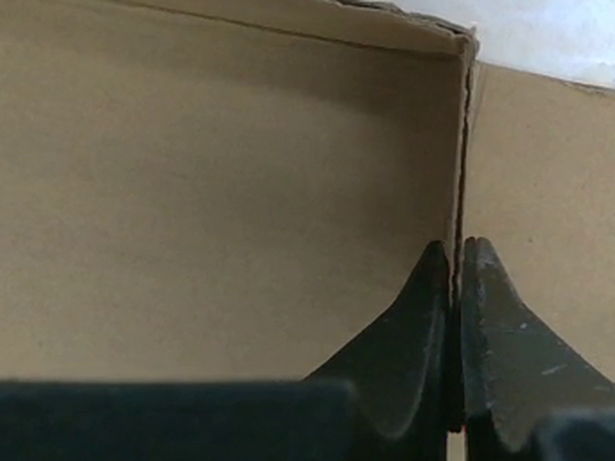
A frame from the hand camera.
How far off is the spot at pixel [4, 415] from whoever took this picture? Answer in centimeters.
about 3.7 cm
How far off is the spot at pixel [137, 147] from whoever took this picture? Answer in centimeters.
about 18.2 cm
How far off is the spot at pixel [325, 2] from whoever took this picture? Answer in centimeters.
about 16.0 cm
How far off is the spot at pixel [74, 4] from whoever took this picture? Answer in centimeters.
about 17.9 cm
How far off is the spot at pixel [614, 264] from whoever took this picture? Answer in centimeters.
about 15.9 cm
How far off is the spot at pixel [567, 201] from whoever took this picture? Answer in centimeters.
about 15.9 cm
